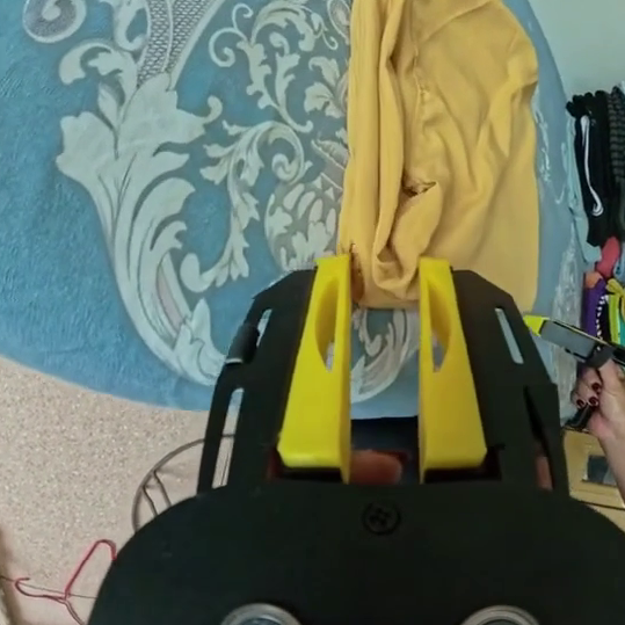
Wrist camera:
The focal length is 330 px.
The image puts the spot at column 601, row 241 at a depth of 96.6 centimeters.
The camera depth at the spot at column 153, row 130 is 16.5 centimeters.
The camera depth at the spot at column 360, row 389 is 28.1 centimeters.
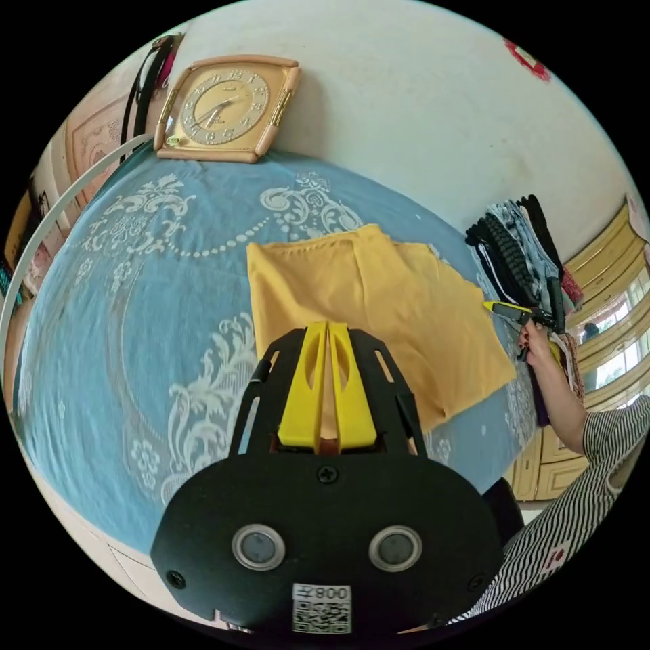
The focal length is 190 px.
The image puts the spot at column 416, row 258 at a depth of 54.3 centimeters.
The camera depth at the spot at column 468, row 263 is 80.2 centimeters.
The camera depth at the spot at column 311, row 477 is 4.6 centimeters.
